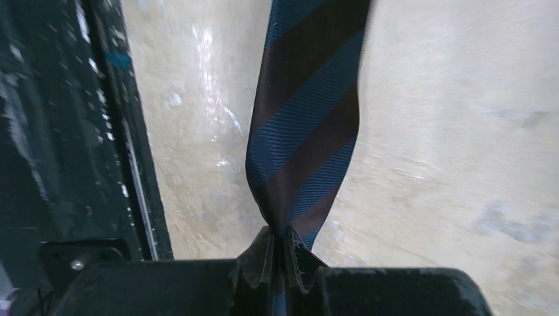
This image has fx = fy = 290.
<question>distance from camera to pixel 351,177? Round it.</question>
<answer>Roughly 20 centimeters from the viewpoint.</answer>
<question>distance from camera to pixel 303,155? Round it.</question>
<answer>Roughly 15 centimeters from the viewpoint.</answer>
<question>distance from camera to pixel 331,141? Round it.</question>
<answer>Roughly 16 centimeters from the viewpoint.</answer>
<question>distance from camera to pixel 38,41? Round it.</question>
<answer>Roughly 17 centimeters from the viewpoint.</answer>
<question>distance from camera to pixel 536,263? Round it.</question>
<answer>Roughly 22 centimeters from the viewpoint.</answer>
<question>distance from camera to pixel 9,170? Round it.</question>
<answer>Roughly 21 centimeters from the viewpoint.</answer>
